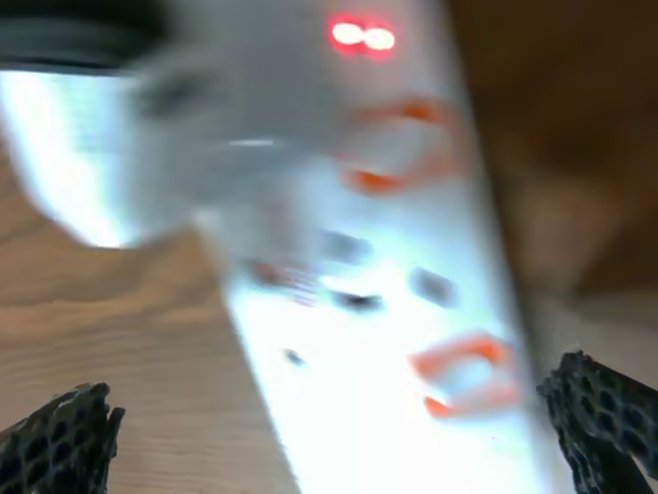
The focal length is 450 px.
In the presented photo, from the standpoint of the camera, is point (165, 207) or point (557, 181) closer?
point (165, 207)

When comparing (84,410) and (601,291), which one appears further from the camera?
(601,291)

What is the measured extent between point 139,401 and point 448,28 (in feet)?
0.58

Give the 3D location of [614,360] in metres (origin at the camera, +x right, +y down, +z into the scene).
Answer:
(0.070, 0.028, 0.111)

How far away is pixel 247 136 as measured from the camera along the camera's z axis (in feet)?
0.24

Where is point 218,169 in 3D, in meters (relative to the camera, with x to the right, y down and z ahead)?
(-0.020, -0.014, 0.078)

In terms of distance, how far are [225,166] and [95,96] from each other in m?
0.02

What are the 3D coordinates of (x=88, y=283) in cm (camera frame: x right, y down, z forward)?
(-9.7, 1.5, 17.4)

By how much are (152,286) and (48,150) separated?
87 mm

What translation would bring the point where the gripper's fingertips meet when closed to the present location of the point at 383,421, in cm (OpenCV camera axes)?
(1.7, 0.9, 1.5)

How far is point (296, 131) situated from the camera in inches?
3.18

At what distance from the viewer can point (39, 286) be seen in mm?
186

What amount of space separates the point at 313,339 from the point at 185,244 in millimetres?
65

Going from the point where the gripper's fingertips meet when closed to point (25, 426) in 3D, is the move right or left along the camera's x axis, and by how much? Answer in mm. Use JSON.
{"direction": "left", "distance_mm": 48}

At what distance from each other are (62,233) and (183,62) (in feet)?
0.45

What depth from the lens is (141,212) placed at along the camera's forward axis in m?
0.08

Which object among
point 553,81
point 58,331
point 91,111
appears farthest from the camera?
point 58,331

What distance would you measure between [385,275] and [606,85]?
0.202 ft

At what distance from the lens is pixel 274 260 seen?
108 mm

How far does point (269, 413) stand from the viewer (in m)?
0.16

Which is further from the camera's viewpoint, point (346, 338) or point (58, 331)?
point (58, 331)

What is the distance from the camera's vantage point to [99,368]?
0.19 meters

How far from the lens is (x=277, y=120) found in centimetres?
7.5

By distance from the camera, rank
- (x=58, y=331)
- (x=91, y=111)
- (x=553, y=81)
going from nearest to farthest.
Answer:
(x=91, y=111), (x=553, y=81), (x=58, y=331)

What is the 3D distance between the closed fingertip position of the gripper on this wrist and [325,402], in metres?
0.02

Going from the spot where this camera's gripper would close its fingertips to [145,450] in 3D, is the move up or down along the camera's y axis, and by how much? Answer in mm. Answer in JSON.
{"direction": "down", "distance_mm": 55}

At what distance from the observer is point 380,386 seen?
107 mm
